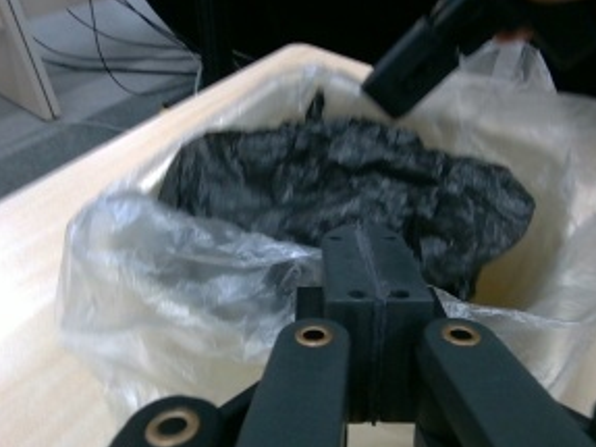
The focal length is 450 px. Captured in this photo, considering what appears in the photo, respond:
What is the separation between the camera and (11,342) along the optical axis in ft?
0.939

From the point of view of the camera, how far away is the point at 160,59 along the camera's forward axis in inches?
76.43

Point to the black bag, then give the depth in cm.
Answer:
(349,177), 18.6 cm

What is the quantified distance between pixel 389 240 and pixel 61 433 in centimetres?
23.2

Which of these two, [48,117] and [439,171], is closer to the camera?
[439,171]

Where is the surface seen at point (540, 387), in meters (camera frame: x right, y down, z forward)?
(0.032, 0.022, 0.057)

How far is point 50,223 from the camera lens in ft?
1.188

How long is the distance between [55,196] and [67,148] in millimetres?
1261

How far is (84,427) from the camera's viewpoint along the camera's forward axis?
9.86 inches

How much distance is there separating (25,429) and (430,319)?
0.851 feet

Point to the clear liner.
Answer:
(194, 283)

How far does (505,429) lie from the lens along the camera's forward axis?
5.1cm

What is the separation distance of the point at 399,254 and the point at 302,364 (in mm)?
40

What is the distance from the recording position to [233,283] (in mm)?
143

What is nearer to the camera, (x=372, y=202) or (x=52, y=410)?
(x=372, y=202)

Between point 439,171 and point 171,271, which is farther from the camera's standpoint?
point 439,171

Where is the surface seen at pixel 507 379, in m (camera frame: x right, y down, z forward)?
(0.028, 0.021, 0.059)

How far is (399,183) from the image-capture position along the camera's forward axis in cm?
18.4

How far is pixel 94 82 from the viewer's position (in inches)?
71.63
